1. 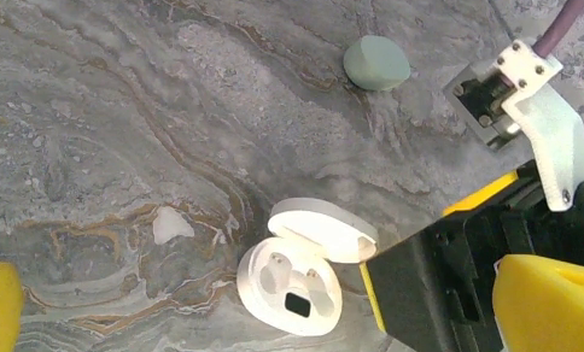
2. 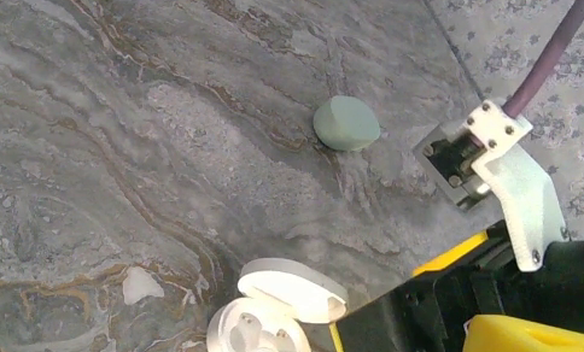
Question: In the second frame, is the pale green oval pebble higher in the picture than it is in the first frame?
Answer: No.

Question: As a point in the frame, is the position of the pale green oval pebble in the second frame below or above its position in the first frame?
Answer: Below.

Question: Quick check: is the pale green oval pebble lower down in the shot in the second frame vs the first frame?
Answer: Yes.

